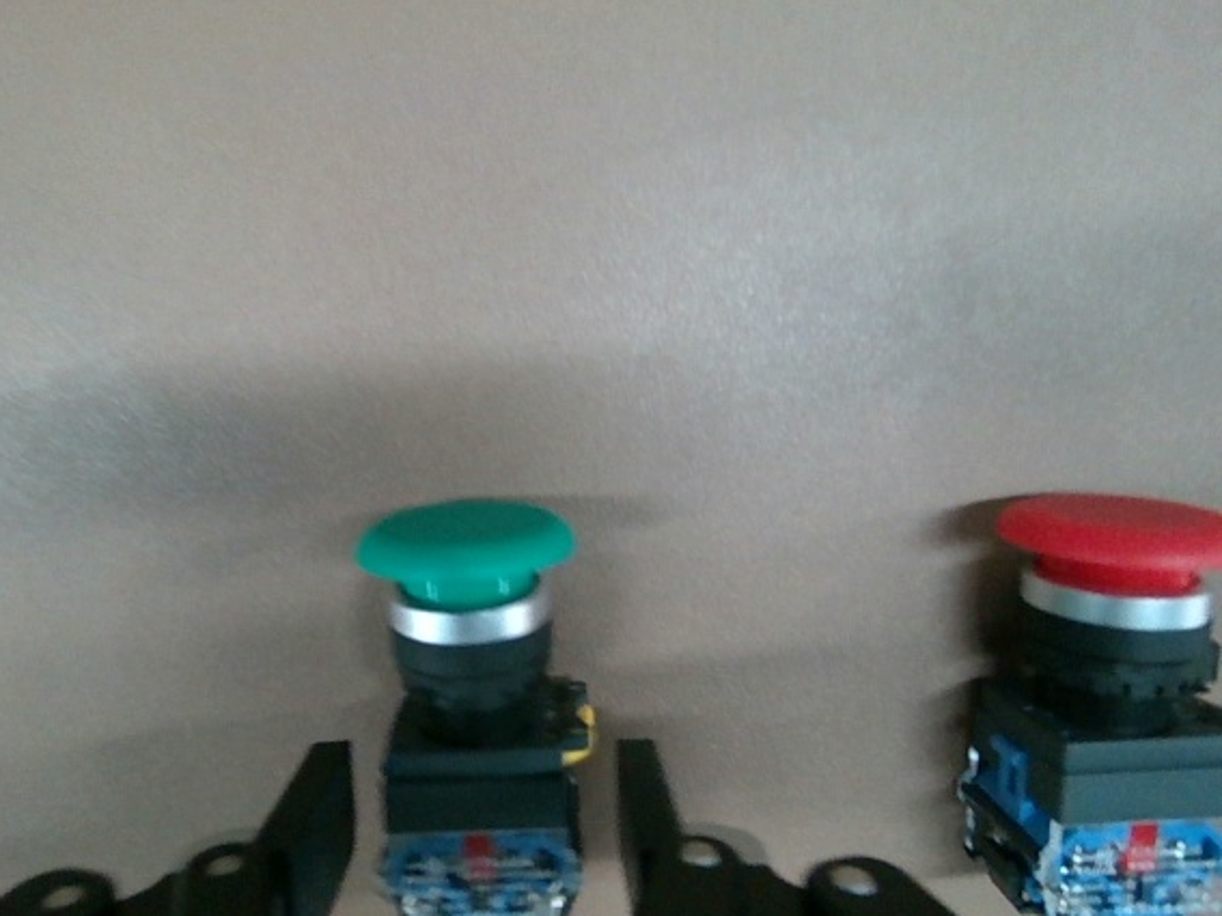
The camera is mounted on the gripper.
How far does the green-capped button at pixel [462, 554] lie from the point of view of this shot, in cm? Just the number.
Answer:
13.4
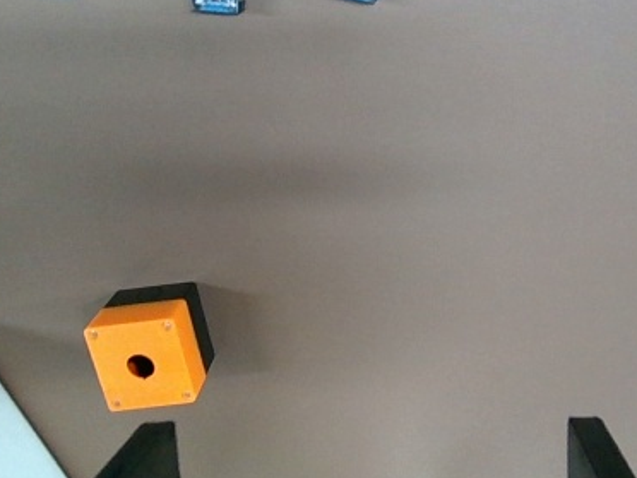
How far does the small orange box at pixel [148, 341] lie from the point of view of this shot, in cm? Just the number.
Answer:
51.3
